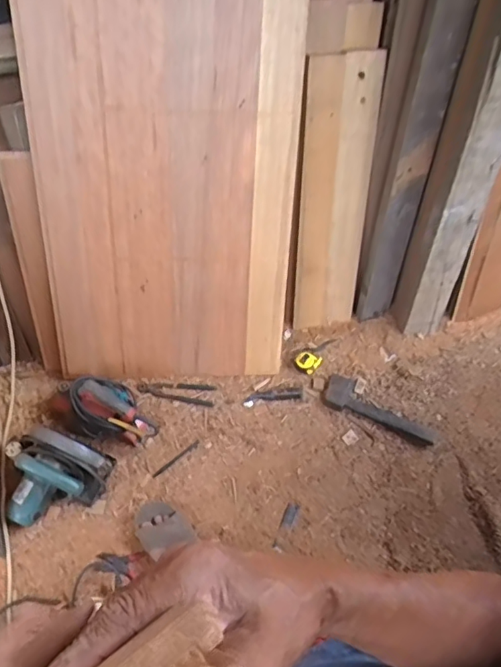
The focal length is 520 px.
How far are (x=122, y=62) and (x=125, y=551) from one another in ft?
3.539

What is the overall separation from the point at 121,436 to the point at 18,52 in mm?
901

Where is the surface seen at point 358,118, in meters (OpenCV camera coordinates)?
(0.255, -0.510, 1.224)

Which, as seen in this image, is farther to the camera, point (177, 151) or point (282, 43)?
point (177, 151)

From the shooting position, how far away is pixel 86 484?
1206mm

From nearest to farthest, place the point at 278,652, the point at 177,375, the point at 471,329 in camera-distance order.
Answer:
the point at 278,652
the point at 177,375
the point at 471,329

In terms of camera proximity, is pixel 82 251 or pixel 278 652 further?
pixel 82 251

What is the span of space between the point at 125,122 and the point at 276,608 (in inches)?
42.70

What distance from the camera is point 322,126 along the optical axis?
1.257m

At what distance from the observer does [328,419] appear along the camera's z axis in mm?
1444

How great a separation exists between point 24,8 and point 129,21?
0.652 feet

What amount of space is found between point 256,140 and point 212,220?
215 mm

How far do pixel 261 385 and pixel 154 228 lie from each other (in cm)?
54.3

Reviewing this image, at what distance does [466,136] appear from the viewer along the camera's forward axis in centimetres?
111.2

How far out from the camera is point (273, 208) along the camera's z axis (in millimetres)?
1260

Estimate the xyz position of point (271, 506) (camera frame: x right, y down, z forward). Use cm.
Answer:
(5.2, 43.5, 129.8)

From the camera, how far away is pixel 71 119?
111.6cm

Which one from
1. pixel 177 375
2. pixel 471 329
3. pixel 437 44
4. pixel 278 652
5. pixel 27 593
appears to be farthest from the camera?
pixel 471 329

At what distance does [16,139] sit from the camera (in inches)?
46.81

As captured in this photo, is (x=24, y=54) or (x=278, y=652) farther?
(x=24, y=54)

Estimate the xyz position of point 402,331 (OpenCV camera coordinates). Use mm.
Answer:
(482, -7, 1640)

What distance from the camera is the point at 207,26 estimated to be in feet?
3.413

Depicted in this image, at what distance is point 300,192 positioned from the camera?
1375 mm
